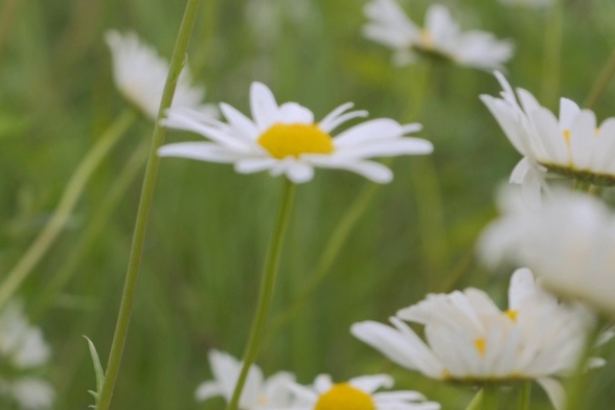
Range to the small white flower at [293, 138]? 30.7 cm
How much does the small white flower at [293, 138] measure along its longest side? 4.6 cm
